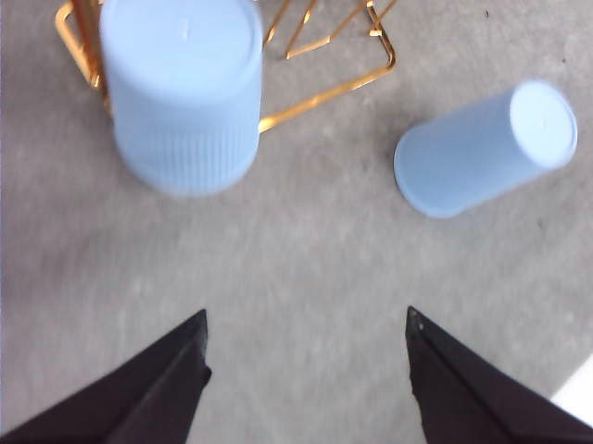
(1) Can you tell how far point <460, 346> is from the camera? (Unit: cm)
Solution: 10.3 cm
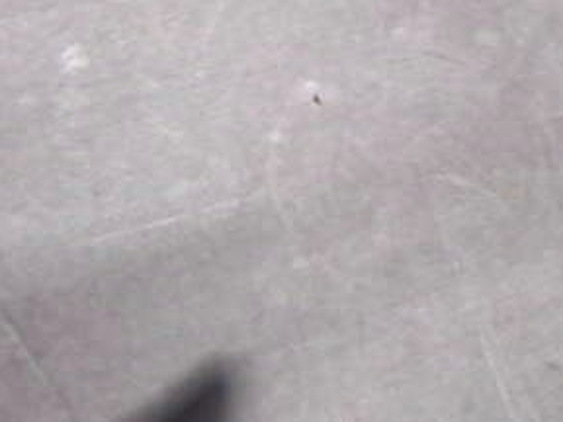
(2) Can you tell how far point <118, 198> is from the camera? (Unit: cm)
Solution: 29.5 cm
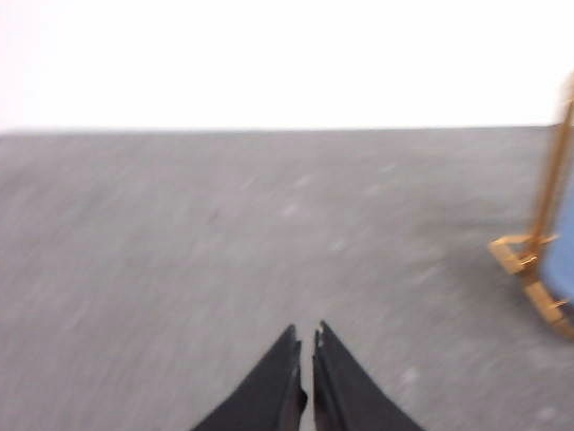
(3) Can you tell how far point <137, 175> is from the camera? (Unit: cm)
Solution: 57.1 cm
